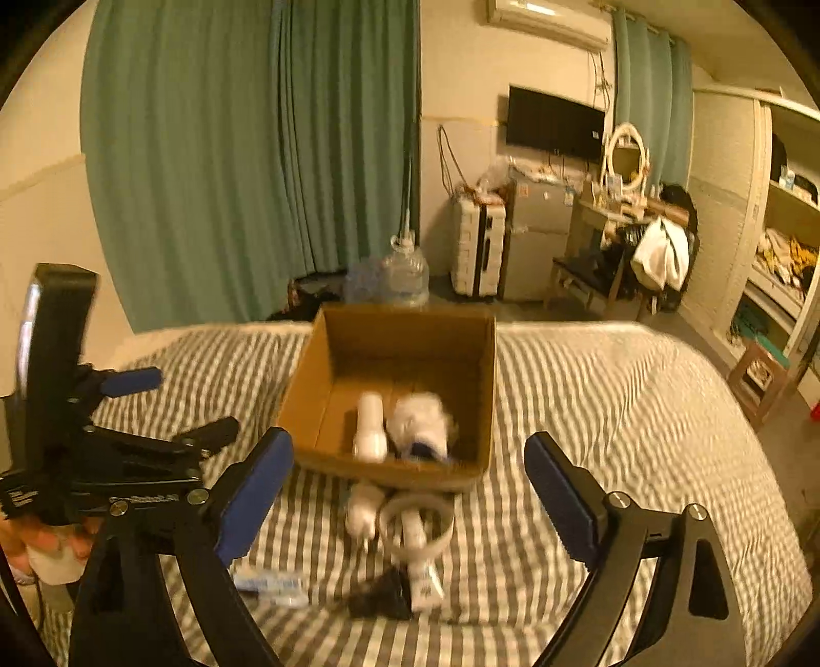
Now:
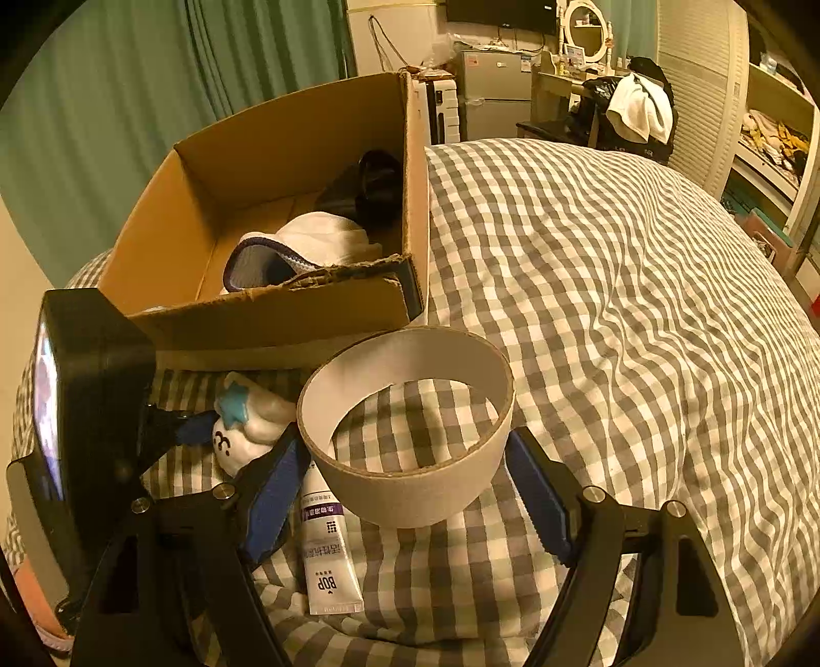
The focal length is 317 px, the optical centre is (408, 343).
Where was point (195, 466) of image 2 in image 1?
[323, 532]
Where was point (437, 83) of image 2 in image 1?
[489, 210]
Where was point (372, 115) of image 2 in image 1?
[464, 337]
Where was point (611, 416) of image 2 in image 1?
hidden
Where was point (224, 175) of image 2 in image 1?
[352, 339]
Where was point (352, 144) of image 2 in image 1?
[446, 349]
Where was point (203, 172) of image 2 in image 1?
[337, 332]
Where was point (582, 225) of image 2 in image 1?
[575, 417]
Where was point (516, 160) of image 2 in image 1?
[544, 362]
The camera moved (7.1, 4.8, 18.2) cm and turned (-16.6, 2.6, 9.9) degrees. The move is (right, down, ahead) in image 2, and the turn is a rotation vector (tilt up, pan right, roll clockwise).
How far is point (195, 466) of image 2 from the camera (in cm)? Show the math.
Same point in image 1: (323, 532)
Lens distortion: too large to triangulate
Estimated depth: about 17.8 cm
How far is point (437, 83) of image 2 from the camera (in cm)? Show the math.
Same point in image 1: (489, 210)
Lens distortion: too large to triangulate
Estimated depth: about 119.5 cm
